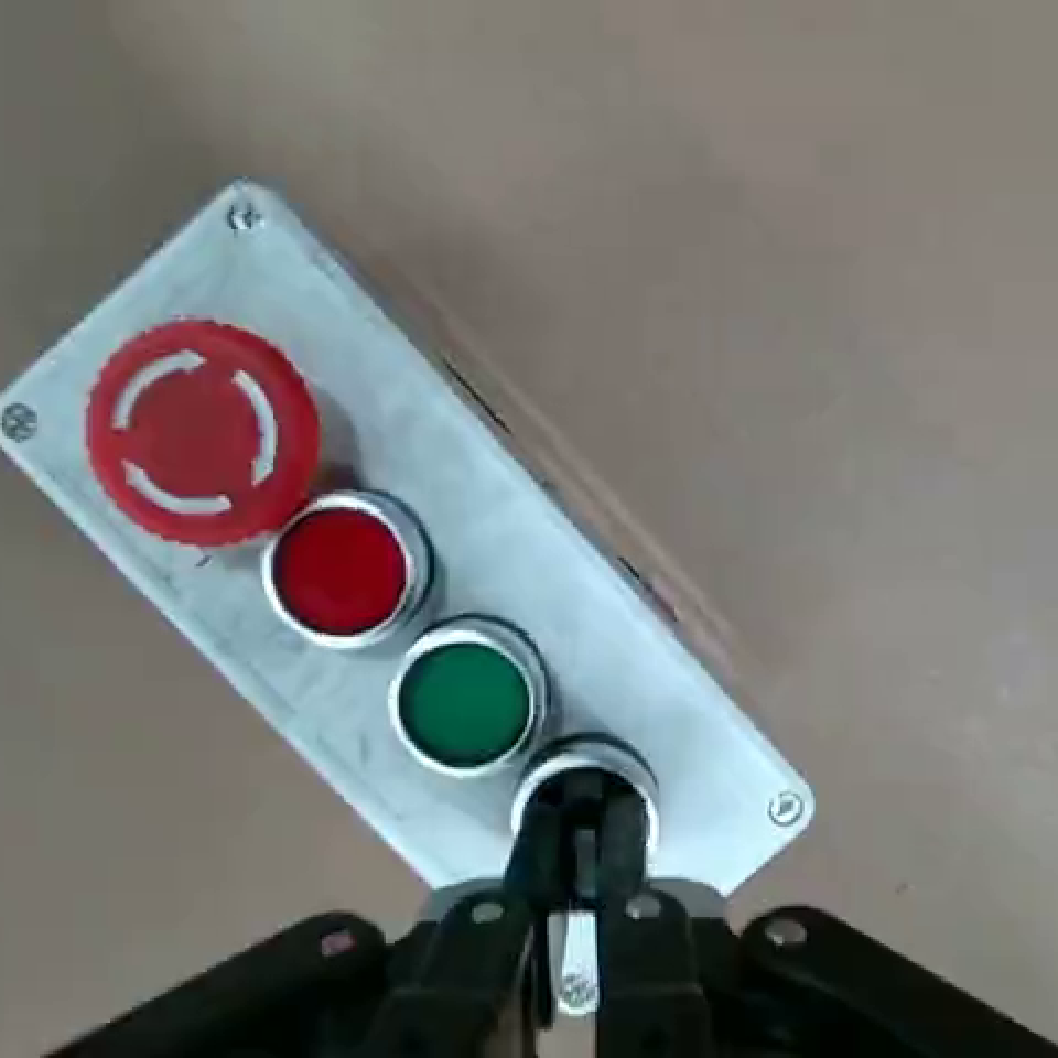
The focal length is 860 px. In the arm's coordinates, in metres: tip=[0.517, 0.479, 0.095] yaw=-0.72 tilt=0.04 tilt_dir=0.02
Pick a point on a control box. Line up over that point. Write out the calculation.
Control box: pixel (598, 585)
Where the gripper would land: (604, 701)
Error right in the image ≈ 0.000 m
Error up in the image ≈ 0.044 m
Image right, in the arm's axes = (cos(yaw), sin(yaw)) = (cos(-0.72), sin(-0.72)) = (0.752, -0.659)
Image up, in the arm's axes = (-sin(yaw), cos(yaw)) = (0.659, 0.752)
Move = error right × image right + error up × image up = 0.000 × (0.752, -0.659) + 0.044 × (0.659, 0.752) = (0.029, 0.033) m
Goal = tip + move = (0.517, 0.479) + (0.029, 0.033) = (0.546, 0.512) m
Distance to move = √(0.029² + 0.033²) = 0.044 m
Lined up before moving (within 0.02 m)? 0.044 ≥ 0.02, so no
